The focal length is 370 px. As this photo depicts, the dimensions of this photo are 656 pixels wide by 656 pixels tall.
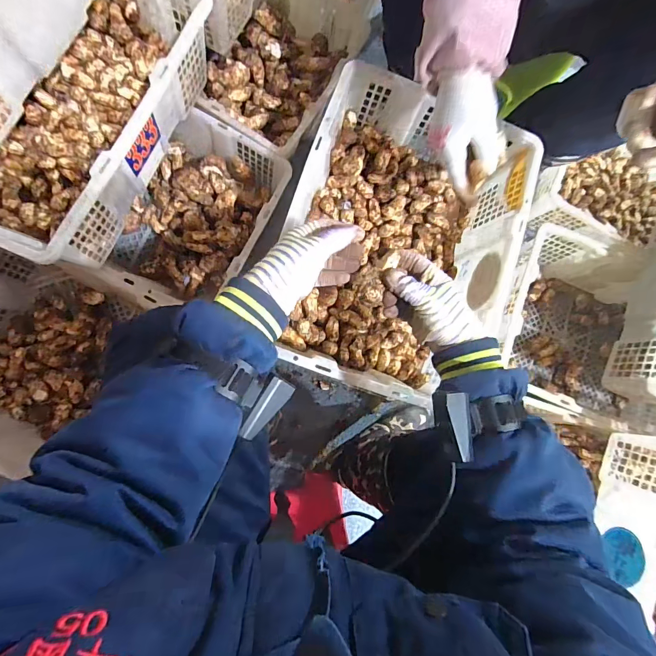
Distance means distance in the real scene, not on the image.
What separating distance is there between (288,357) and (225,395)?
20.5cm

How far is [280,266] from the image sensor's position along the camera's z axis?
351mm

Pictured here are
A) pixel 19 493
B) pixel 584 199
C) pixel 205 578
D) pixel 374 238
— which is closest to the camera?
pixel 205 578

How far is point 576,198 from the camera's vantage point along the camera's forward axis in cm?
96.6

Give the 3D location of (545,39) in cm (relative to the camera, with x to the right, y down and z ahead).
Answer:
(36.5, -48.4, 62.6)

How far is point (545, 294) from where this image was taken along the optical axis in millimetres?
931

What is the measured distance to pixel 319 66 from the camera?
86.1cm

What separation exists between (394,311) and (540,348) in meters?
0.638

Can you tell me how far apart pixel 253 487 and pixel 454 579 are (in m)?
0.224

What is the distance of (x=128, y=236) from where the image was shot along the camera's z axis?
812 millimetres

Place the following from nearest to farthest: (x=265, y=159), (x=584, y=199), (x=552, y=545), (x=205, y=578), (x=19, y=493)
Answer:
(x=205, y=578), (x=19, y=493), (x=552, y=545), (x=265, y=159), (x=584, y=199)

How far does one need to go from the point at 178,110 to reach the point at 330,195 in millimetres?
311

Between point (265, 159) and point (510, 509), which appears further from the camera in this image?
point (265, 159)

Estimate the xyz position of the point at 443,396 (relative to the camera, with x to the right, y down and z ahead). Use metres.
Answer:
(0.114, 0.067, 0.366)

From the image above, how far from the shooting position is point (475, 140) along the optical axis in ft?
1.570

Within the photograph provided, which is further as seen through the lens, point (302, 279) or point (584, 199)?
point (584, 199)

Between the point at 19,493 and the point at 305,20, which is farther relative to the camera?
the point at 305,20

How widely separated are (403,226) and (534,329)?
1.570ft

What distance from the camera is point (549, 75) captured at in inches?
33.12

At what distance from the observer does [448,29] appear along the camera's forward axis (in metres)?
0.419

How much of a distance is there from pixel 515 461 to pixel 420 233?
477mm

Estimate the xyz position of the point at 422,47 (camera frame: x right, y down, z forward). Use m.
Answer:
(0.116, -0.345, 0.458)

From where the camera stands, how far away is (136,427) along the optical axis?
0.886ft
